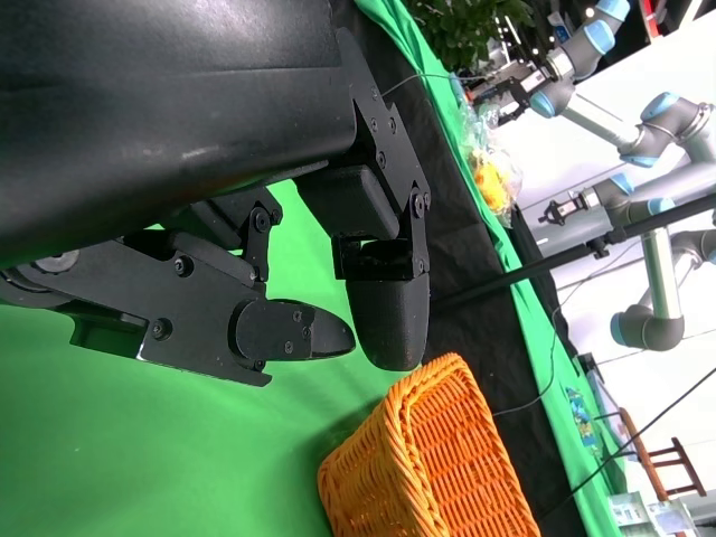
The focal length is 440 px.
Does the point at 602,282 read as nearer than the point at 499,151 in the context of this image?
No

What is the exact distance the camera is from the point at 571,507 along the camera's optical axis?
31.19 inches

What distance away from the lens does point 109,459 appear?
0.612 feet

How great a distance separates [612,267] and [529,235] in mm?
734

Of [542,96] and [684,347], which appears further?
[684,347]

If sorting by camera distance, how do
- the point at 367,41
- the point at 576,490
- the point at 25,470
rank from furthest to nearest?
the point at 367,41
the point at 576,490
the point at 25,470

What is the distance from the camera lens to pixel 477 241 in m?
0.853

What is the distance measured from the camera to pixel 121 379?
20.6 centimetres

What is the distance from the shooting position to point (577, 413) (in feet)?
2.931

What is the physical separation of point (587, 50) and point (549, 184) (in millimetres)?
889

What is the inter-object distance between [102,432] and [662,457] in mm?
1232

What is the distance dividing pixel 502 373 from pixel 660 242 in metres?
0.757

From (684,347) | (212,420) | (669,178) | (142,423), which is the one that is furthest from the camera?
(684,347)

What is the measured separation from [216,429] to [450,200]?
0.715m

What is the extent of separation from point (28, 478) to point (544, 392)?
2.661 feet

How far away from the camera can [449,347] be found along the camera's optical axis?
0.867m

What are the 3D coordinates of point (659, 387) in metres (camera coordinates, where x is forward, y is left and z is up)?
(1.734, -1.177, -0.475)

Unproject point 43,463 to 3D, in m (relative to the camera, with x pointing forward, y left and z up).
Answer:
(0.167, 0.124, -0.075)

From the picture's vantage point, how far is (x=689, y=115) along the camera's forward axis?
54.79 inches

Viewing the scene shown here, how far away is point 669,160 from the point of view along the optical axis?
1488 millimetres

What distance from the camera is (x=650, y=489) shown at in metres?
0.910

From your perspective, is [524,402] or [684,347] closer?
[524,402]

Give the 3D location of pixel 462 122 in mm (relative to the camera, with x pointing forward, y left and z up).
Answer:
(934, -207, 313)
